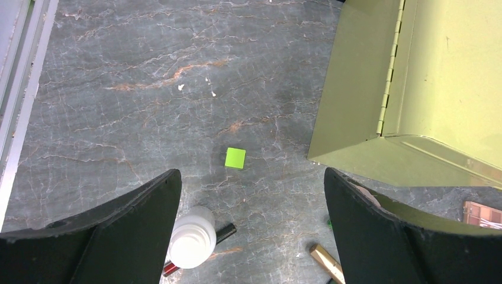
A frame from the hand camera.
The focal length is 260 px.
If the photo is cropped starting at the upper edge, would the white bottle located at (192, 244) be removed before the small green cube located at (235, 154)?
No.

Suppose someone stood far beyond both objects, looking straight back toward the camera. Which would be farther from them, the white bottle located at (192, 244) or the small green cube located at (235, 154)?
The white bottle.

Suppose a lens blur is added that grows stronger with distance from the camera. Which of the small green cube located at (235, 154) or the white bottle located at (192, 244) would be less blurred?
The white bottle.

